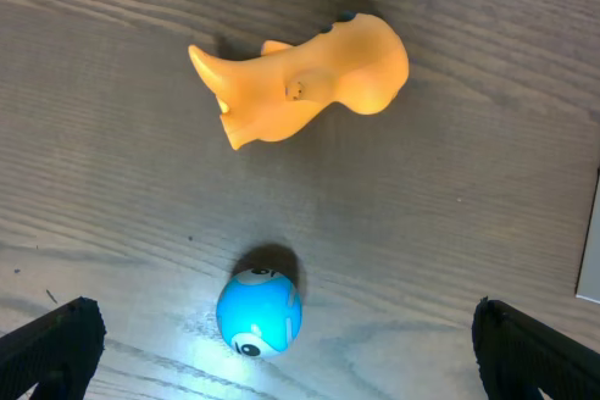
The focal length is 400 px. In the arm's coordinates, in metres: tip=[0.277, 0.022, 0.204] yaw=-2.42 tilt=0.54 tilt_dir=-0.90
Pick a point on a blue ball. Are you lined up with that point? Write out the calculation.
Blue ball: at (260, 303)
Where the gripper would land: (273, 247)
Offset right in the image ≈ -0.008 m
Offset up in the image ≈ -0.030 m
Image right, in the arm's axes = (cos(yaw), sin(yaw)) = (cos(-2.42), sin(-2.42)) = (-0.751, -0.661)
Image up, in the arm's axes = (-sin(yaw), cos(yaw)) = (0.661, -0.751)
Move = offset right × image right + offset up × image up = -0.008 × (-0.751, -0.661) + (-0.030) × (0.661, -0.751) = (-0.014, 0.028) m
Goal = tip + move = (0.277, 0.022) + (-0.014, 0.028) = (0.263, 0.050) m
Distance to move = √((-0.014)² + 0.028²) = 0.031 m
Lined up (within 0.02 m)? 0.031 ≥ 0.02, so no
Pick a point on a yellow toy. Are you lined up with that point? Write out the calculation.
Yellow toy: at (273, 89)
Where the gripper would land: (273, 247)
Offset right in the image ≈ -0.002 m
Offset up in the image ≈ 0.105 m
Image right, in the arm's axes = (cos(yaw), sin(yaw)) = (cos(-2.42), sin(-2.42)) = (-0.751, -0.661)
Image up, in the arm's axes = (-sin(yaw), cos(yaw)) = (0.661, -0.751)
Move = offset right × image right + offset up × image up = -0.002 × (-0.751, -0.661) + 0.105 × (0.661, -0.751) = (0.071, -0.078) m
Goal = tip + move = (0.277, 0.022) + (0.071, -0.078) = (0.348, -0.056) m
Distance to move = √(0.071² + (-0.078)²) = 0.105 m
Lined up (within 0.02 m)? 0.105 ≥ 0.02, so no
